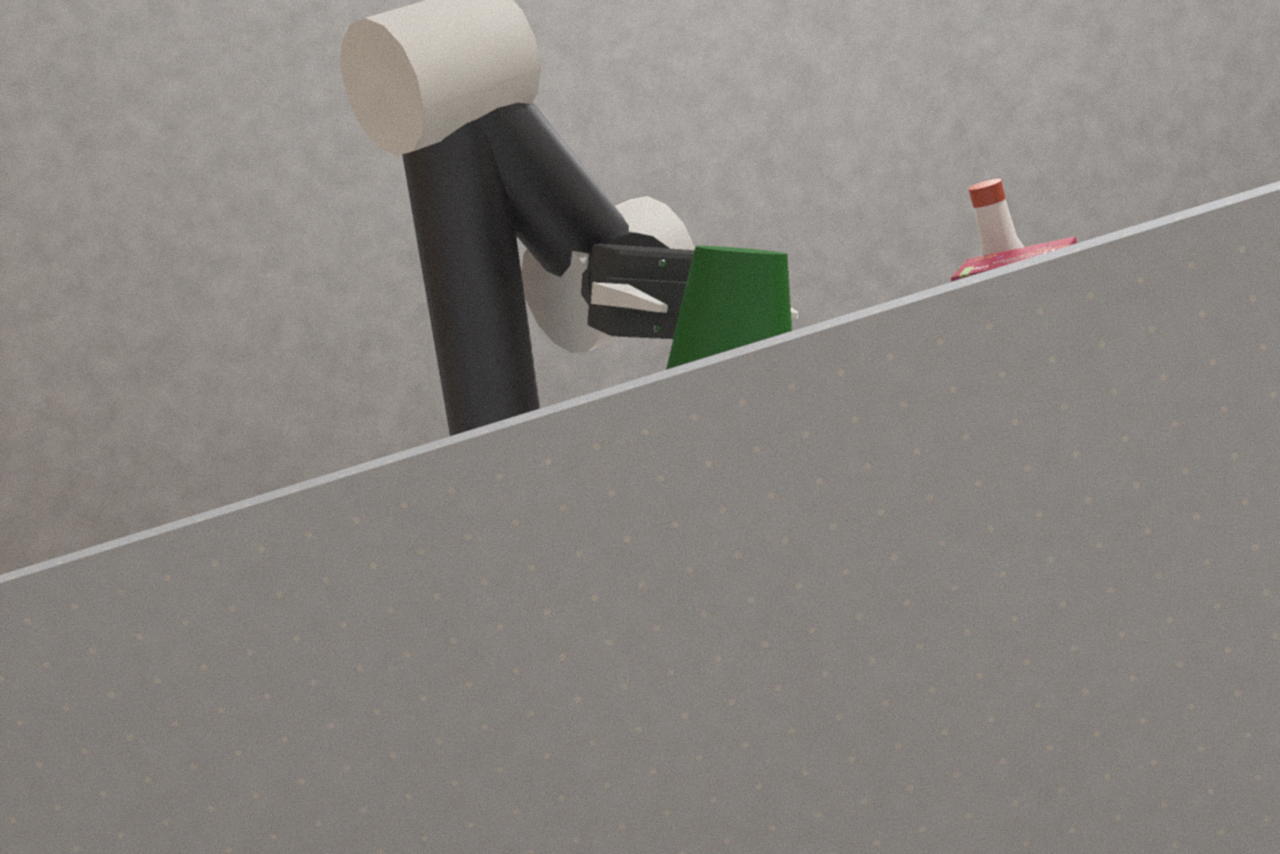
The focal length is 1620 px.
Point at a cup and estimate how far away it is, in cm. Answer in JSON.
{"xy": [731, 302], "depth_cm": 96.1}
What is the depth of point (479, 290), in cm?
117.3
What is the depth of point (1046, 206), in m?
4.50
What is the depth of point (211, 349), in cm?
424.5
